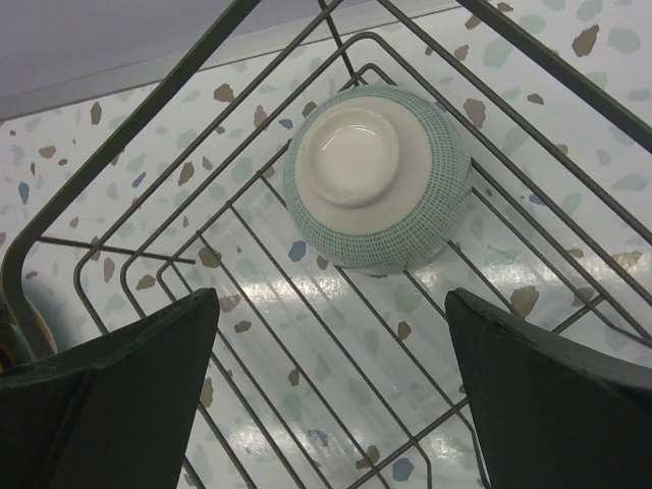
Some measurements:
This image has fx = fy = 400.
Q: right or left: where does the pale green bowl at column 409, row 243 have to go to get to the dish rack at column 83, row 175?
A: left
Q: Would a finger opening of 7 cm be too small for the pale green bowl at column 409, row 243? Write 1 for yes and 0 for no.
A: 1
